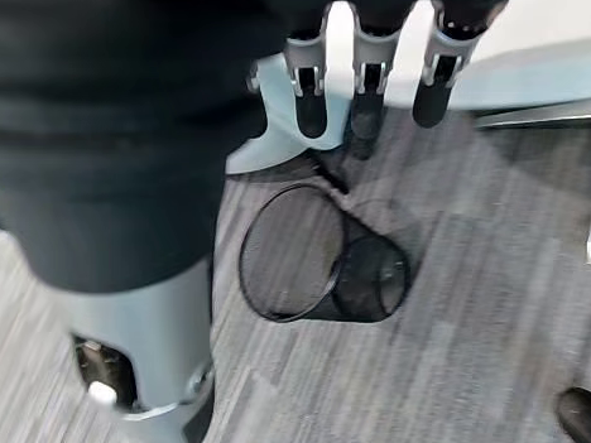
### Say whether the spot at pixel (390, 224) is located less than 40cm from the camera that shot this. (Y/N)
N

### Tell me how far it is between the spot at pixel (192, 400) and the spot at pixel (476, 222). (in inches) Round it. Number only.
28

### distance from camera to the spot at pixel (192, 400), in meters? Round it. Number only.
0.08

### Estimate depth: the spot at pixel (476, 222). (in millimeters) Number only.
709

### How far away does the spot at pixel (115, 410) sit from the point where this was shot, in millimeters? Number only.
73

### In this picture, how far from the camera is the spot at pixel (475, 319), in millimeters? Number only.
666

